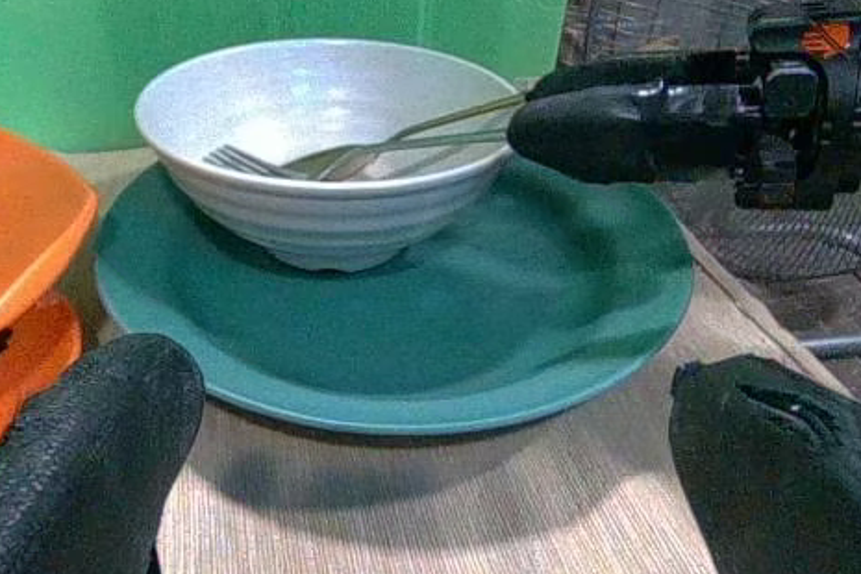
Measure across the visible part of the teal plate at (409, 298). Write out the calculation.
Actual size ≈ 19.3 cm
Edge pixels: (107, 303), (690, 294)
Size in the image = sqrt((690 - 107)^2 + (303 - 294)^2) = 583 px
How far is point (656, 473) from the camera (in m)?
0.230
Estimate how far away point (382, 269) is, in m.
0.306
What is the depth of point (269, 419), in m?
0.246
